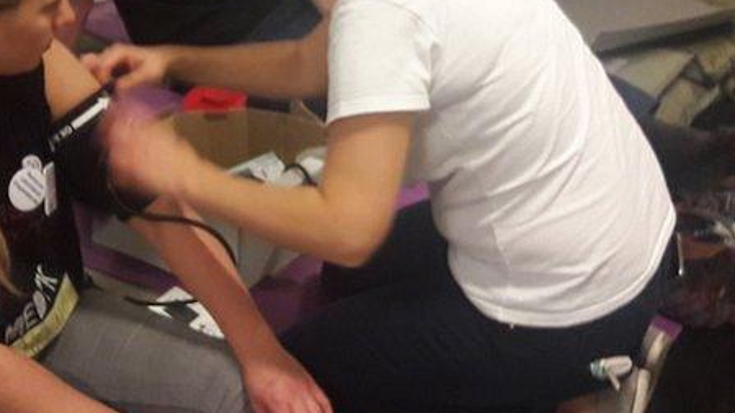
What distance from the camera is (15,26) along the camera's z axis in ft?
3.94

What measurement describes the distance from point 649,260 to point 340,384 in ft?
1.19

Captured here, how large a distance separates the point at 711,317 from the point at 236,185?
95 cm

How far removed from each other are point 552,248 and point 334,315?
0.30m

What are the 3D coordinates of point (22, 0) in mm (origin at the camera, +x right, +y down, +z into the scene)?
(-313, -186, 1189)

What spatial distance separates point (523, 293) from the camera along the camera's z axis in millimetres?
1381

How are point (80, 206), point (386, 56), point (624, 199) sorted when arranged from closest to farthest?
1. point (386, 56)
2. point (624, 199)
3. point (80, 206)

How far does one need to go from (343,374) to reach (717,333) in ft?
2.22

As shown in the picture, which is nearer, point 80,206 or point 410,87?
point 410,87

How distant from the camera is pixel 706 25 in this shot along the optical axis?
249 centimetres

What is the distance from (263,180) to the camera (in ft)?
5.68

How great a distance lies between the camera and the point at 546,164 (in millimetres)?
1303

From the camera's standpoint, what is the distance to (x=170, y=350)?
1.43 m

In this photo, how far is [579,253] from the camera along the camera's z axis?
1357 mm

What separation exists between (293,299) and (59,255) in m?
0.44

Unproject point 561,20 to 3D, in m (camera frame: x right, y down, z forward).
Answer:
(0.19, -0.18, 1.33)

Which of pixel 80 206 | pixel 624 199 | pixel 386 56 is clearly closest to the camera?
pixel 386 56

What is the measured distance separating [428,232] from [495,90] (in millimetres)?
385

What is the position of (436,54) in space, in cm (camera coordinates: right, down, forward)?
(6, -13, 119)

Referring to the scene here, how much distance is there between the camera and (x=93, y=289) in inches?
60.1

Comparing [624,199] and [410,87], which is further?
[624,199]

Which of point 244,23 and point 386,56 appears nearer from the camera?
point 386,56

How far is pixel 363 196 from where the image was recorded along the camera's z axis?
1.20 m
